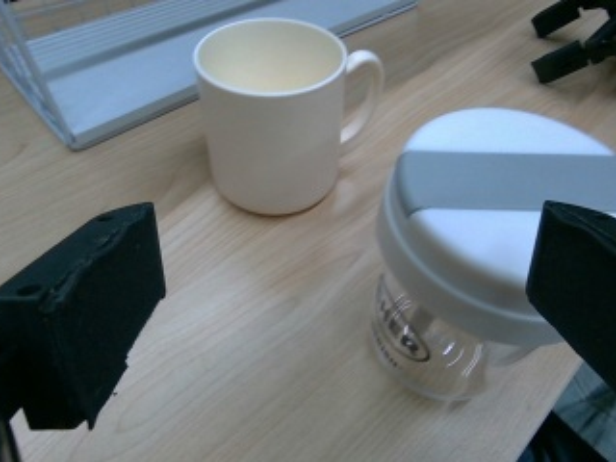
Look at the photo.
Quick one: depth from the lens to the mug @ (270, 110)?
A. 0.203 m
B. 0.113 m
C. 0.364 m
A. 0.203 m
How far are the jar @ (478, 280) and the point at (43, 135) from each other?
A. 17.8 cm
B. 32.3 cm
B. 32.3 cm
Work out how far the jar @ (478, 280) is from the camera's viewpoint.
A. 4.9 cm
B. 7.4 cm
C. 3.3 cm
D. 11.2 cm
D. 11.2 cm
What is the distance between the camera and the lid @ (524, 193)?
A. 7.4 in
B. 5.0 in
B. 5.0 in
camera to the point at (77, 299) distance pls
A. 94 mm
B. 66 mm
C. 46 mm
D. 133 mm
B. 66 mm
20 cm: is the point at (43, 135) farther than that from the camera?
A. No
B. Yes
B. Yes
